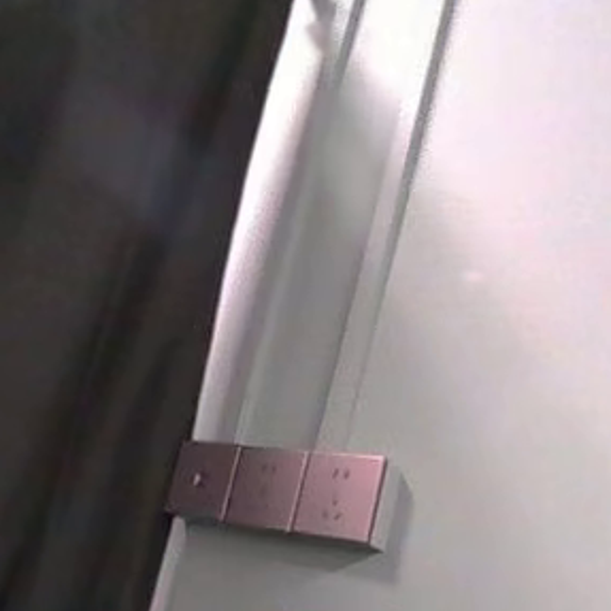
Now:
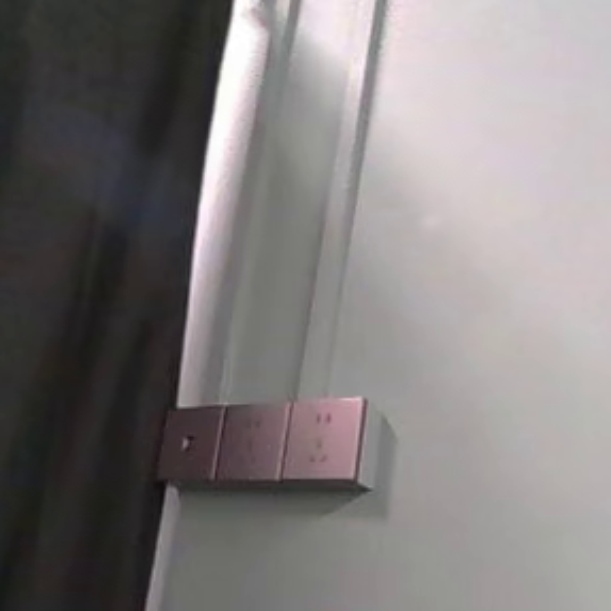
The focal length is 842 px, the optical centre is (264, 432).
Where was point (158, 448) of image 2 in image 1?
[170, 479]
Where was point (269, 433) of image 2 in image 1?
[284, 480]
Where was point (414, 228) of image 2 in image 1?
[453, 283]
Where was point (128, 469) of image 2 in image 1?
[137, 496]
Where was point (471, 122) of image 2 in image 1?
[524, 179]
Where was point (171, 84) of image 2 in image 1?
[217, 99]
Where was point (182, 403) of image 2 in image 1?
[197, 436]
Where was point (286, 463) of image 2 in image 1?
[298, 514]
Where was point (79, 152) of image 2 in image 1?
[117, 166]
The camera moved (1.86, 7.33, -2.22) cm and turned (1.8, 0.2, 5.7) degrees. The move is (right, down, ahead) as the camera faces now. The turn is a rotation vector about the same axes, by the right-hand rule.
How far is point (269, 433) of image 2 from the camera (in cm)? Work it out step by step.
Same point in image 1: (284, 480)
Lens distortion: small
With the camera's turn undone = (284, 480) rotated by (-1.8, -0.2, -5.7) degrees = (287, 504)
Parallax in y = 504 - 433 = 71 px
Pixels from centre = 504 - 432 = 72 px
Depth = (focal length * move down - pixels from centre * move ahead) / parallax = (842 * 7.33 - 72 * (-2.22)) / 71 = (6171.86 - (-159.84)) / 71 = 6331.7 / 71 = 89.2 cm
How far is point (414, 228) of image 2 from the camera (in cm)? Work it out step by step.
Same point in image 1: (453, 283)
Lens distortion: small
With the camera's turn undone = (453, 283) rotated by (-1.8, -0.2, -5.7) degrees = (435, 292)
Parallax in y = 292 - 228 = 64 px
Pixels from centre = 292 - 432 = -140 px
Depth = (focal length * move down - pixels from centre * move ahead) / parallax = (842 * 7.33 - (-140) * (-2.22)) / 64 = (6171.86 - 310.8) / 64 = 5861.06 / 64 = 91.6 cm
